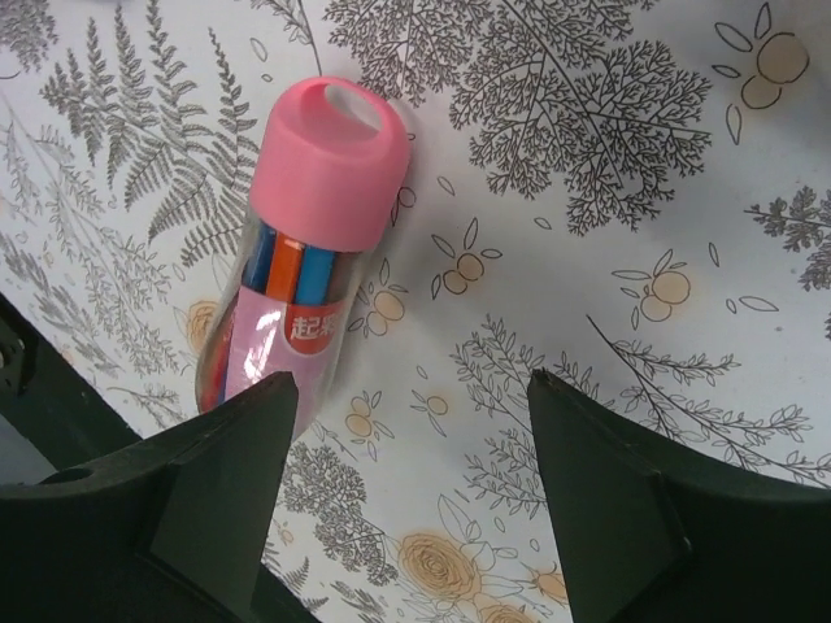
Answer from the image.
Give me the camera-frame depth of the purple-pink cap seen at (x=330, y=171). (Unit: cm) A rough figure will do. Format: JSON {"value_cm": 14}
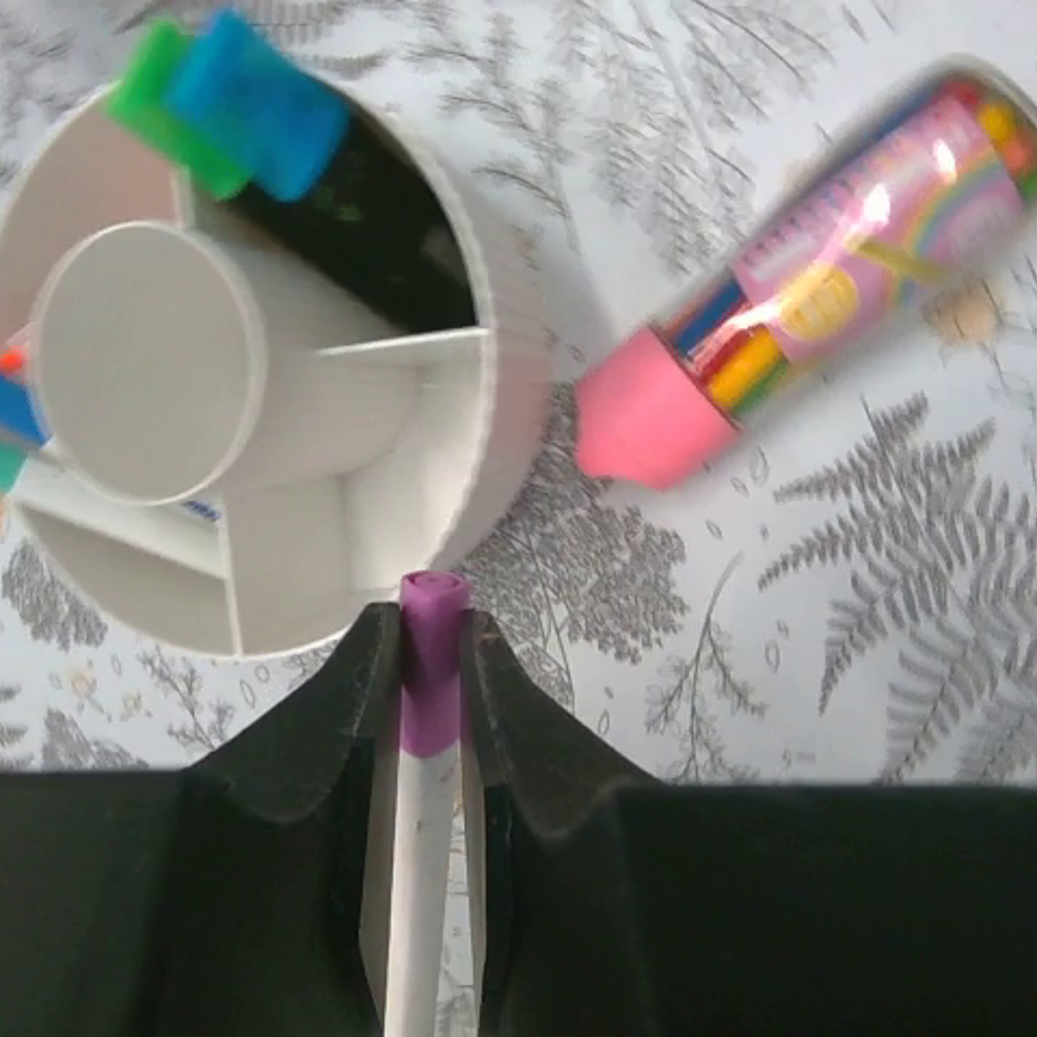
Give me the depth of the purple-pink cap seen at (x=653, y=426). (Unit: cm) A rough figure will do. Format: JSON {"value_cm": 23}
